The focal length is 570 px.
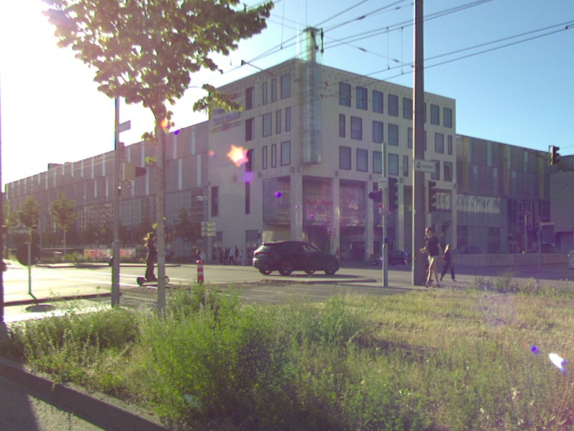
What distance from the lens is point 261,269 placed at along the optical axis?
2686cm

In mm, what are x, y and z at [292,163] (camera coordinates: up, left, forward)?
(5307, -726, 60252)

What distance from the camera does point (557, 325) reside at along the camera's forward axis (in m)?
8.35

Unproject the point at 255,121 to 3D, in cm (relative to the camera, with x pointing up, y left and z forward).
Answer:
(1030, 345, 6594)

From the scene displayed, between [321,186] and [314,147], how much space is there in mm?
7881

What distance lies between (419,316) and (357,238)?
6246cm

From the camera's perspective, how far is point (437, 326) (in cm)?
852

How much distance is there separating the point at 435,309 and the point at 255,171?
5557cm

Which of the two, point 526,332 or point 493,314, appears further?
point 493,314

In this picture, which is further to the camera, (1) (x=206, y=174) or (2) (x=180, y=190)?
(2) (x=180, y=190)

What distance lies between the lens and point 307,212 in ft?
212

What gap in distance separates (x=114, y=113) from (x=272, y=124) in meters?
51.4

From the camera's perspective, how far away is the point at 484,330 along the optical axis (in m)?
8.32

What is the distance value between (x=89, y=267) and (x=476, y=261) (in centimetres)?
3001

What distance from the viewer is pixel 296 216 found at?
59733mm

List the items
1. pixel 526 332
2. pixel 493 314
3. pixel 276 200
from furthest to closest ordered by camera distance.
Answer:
pixel 276 200, pixel 493 314, pixel 526 332

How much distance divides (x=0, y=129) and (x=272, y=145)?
5263cm

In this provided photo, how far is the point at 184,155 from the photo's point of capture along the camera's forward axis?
79.0m

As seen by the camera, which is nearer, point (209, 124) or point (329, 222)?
point (329, 222)

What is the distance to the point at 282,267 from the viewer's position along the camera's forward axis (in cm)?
2745

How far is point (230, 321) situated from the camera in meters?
9.29

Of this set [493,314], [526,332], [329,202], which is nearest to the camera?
[526,332]

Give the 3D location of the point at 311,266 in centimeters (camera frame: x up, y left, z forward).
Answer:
(-249, -129, 2885)
